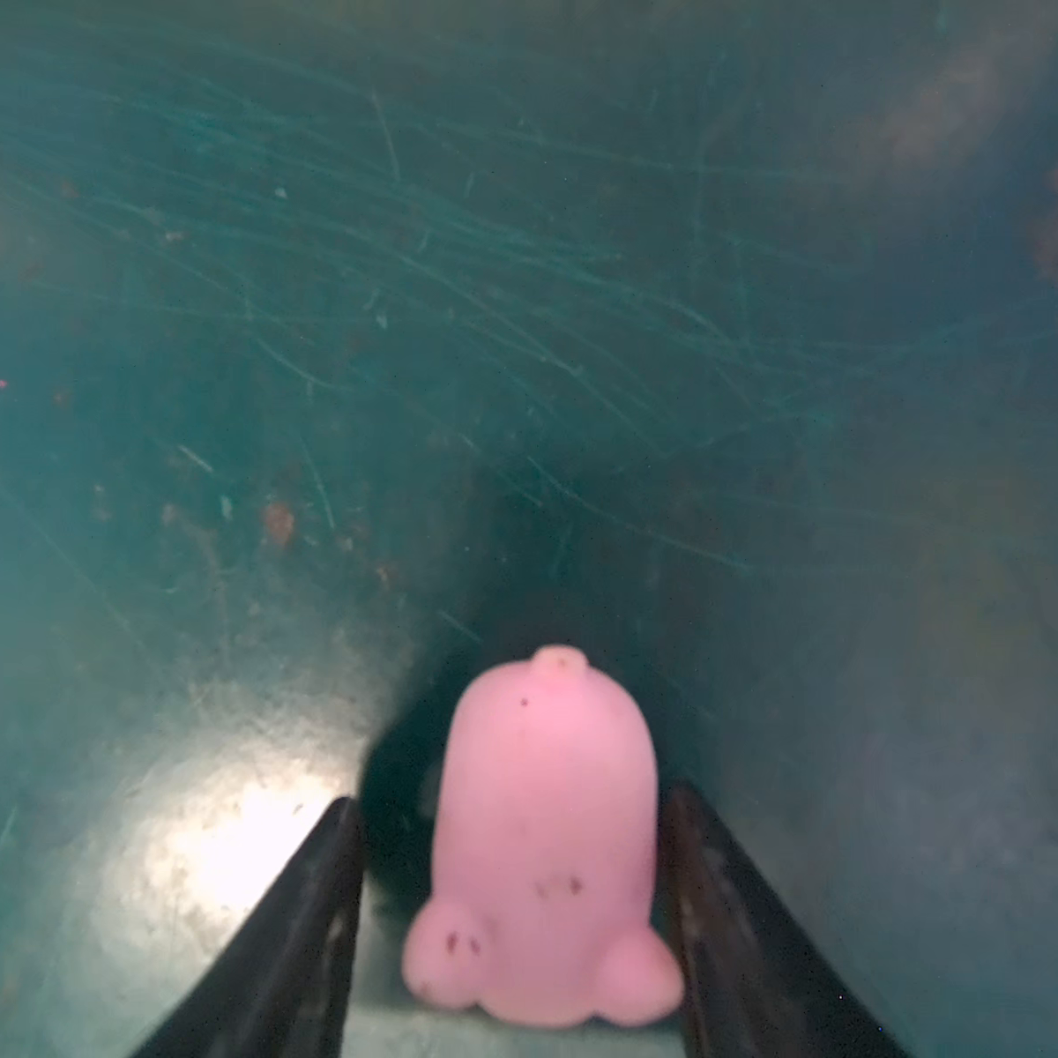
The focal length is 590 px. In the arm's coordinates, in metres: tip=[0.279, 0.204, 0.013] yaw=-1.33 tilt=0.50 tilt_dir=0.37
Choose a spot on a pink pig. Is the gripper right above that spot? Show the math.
Pink pig: at (535, 942)
Where the gripper would land: (493, 834)
Gap right in the picture ≈ 0.007 m
Gap up in the picture ≈ -0.005 m
Picture right, in the arm's axes = (cos(yaw), sin(yaw)) = (cos(-1.33), sin(-1.33)) = (0.238, -0.971)
Picture up, in the arm's axes = (-sin(yaw), cos(yaw)) = (0.971, 0.238)
Move = gap right · picture right + gap up · picture up = 0.007 · (0.238, -0.971) + (-0.005) · (0.971, 0.238) = (-0.003, -0.008) m
New position = tip + move = (0.279, 0.204) + (-0.003, -0.008) = (0.276, 0.196) m
Length of the move = √((-0.003)² + (-0.008)²) = 0.009 m
Lined up (within 0.02 m)? 0.009 < 0.02, so yes
